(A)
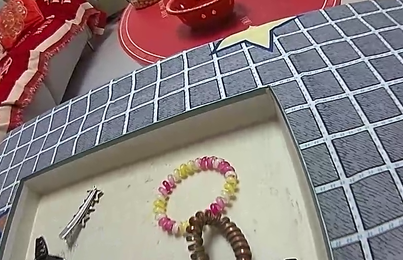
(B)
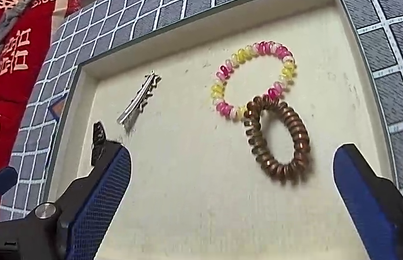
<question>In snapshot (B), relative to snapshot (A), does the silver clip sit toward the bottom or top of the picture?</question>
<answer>top</answer>
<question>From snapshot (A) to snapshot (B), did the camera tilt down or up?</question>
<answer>down</answer>
